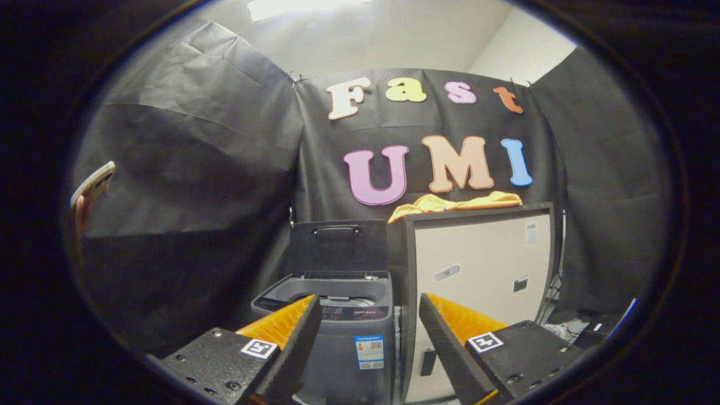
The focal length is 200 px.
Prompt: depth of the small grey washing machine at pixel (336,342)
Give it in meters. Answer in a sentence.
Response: Seen from the camera, the small grey washing machine at pixel (336,342) lies at a depth of 0.353 meters.

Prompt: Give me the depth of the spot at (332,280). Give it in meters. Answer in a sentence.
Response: The camera's distance to the spot at (332,280) comes out to 0.629 meters.

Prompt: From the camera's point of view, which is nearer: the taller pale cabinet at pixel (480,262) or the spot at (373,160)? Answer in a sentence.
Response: Between the taller pale cabinet at pixel (480,262) and the spot at (373,160), the lens is nearest to the taller pale cabinet at pixel (480,262).

